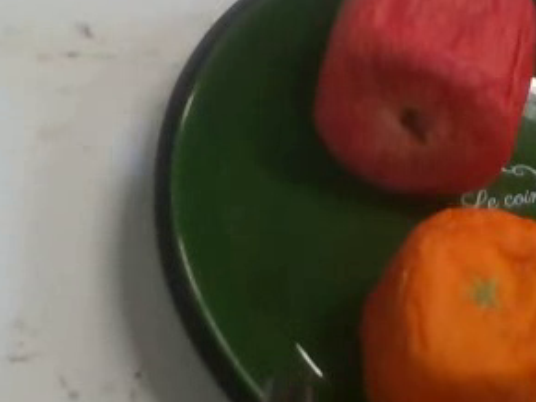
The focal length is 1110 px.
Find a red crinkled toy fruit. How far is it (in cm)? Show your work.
Location: (431, 47)
Endpoints: (331, 40), (528, 94)
Apparent size = √((528 − 331)² + (94 − 40)²) = 204 px
True size ≈ 6.1 cm
Distance from the camera = focal length × true size / apparent size = 1110 × 6.1 / 204 = 33.2 cm
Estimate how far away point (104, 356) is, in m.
0.32
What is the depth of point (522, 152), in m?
0.39
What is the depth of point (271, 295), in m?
0.34
